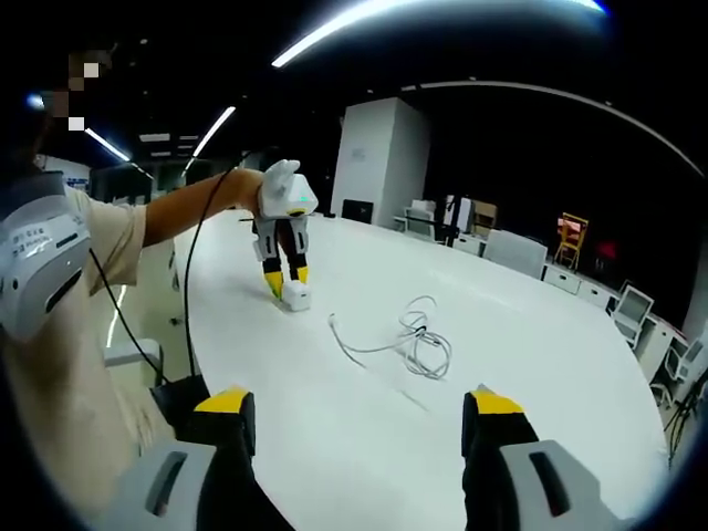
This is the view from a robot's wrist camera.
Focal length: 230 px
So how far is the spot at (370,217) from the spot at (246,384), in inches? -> 115.9 inches
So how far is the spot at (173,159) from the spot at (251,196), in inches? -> 247.2 inches
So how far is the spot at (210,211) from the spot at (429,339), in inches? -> 15.5 inches
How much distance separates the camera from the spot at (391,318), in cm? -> 36.7 centimeters
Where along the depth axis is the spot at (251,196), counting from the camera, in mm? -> 318 millimeters
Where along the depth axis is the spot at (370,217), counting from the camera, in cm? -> 297.5 centimeters
